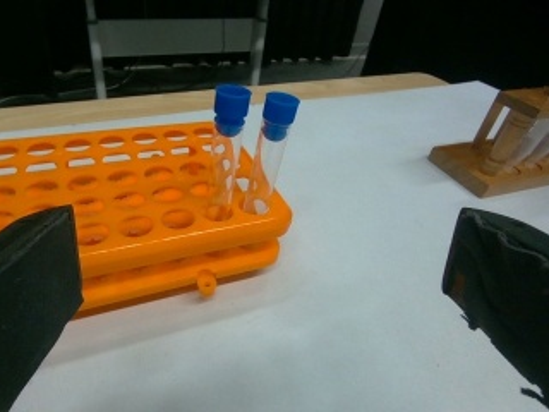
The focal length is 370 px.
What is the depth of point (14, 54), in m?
1.51
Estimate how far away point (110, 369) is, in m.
0.18
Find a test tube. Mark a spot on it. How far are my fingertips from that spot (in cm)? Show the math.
Where the fingertips would meet: pixel (258, 231), depth ≈ 11.4 cm
Test tube: pixel (280, 105), depth ≈ 17.1 cm
Forward = object depth − fingertip depth = 17.1 − 11.4 = 5.7 cm
Right of the fingertips ≈ 1.5 cm
Down from the fingertips ≈ -5.4 cm
Straight-line distance = √(forward² + right² + down²) = √(5.7² + 1.5² + (-5.4)²) = 8.0 cm
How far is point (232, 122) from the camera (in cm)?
17.0
